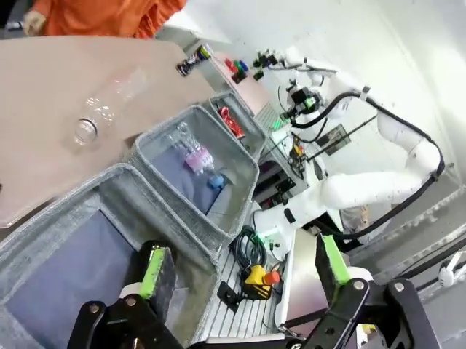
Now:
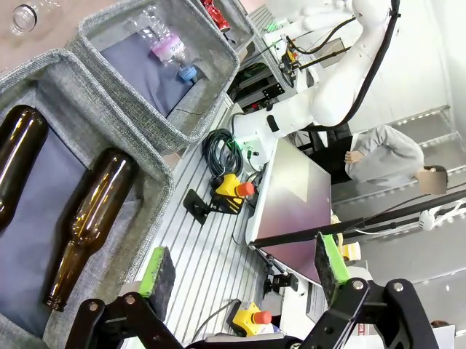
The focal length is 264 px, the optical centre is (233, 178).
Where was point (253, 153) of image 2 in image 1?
[274, 245]
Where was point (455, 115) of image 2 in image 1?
[460, 170]
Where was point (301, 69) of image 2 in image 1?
[308, 161]
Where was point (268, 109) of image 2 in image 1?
[284, 203]
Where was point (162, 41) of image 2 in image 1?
[194, 154]
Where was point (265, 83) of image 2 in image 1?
[276, 179]
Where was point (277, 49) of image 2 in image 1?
[284, 145]
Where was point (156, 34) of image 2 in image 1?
[187, 147]
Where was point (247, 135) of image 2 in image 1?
[268, 229]
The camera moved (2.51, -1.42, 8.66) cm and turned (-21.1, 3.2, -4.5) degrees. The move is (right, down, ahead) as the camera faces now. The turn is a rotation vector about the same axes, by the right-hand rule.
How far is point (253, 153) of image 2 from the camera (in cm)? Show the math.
In image 1: (274, 245)
Lens distortion: small
Corrected for the turn = (274, 245) rotated by (21.1, -3.2, 4.5) degrees = (257, 149)
Disparity in x = 257 - 253 = 4 px, too small to triangulate
Depth by eye ≈ 90.3 cm
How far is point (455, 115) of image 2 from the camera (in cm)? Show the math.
In image 1: (460, 170)
Lens distortion: too large to triangulate
Depth by eye ≈ 251.9 cm
